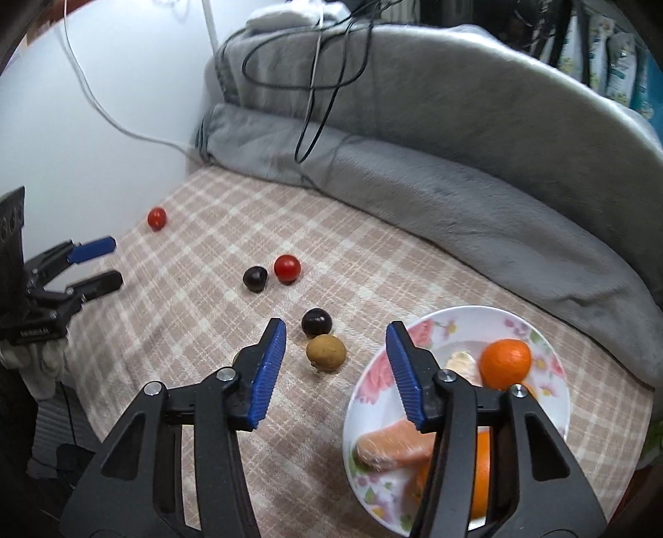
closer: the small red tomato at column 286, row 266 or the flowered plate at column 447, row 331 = the flowered plate
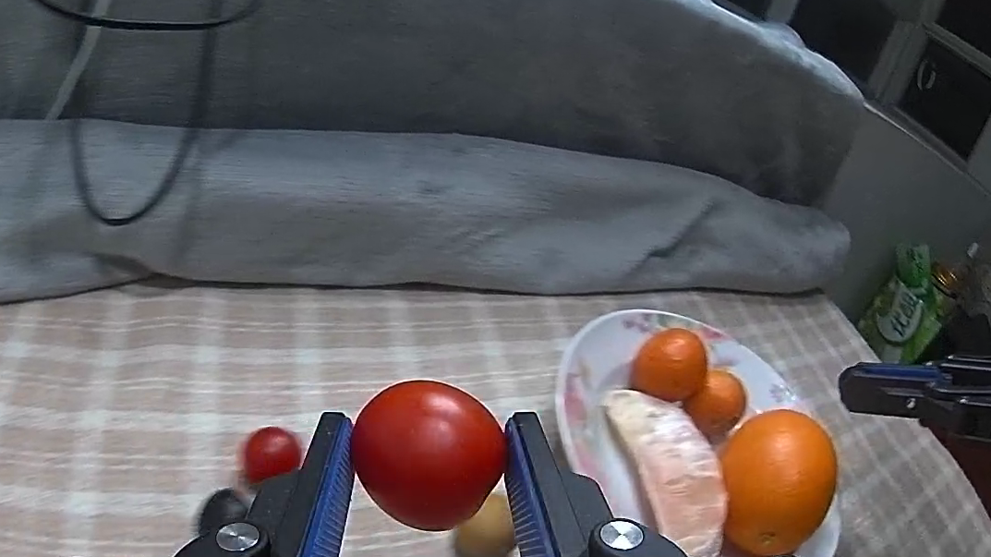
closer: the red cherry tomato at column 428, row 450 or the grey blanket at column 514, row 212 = the red cherry tomato
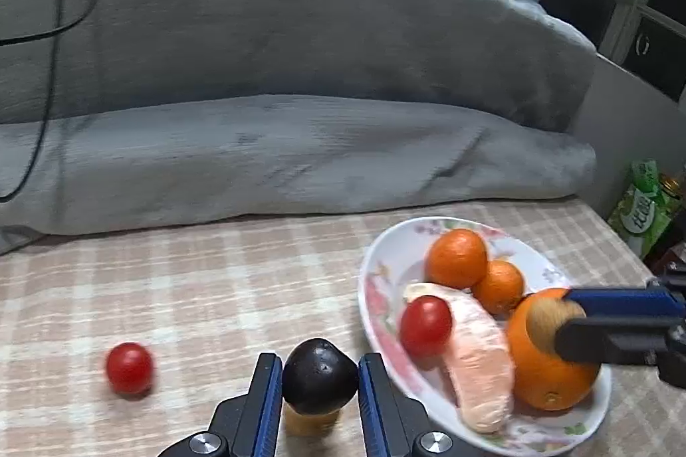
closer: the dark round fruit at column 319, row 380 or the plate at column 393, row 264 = the dark round fruit
